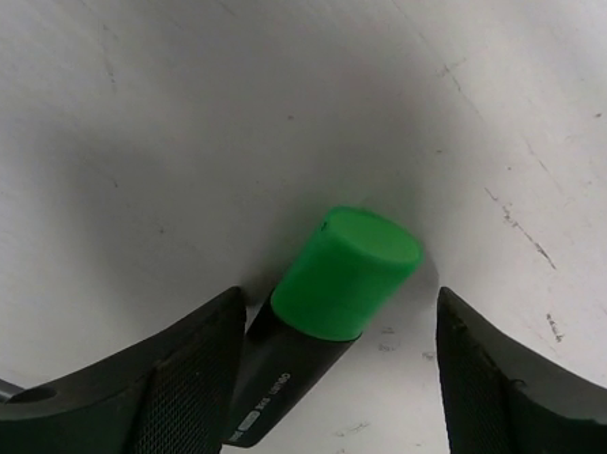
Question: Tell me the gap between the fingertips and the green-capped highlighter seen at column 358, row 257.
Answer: 3 cm

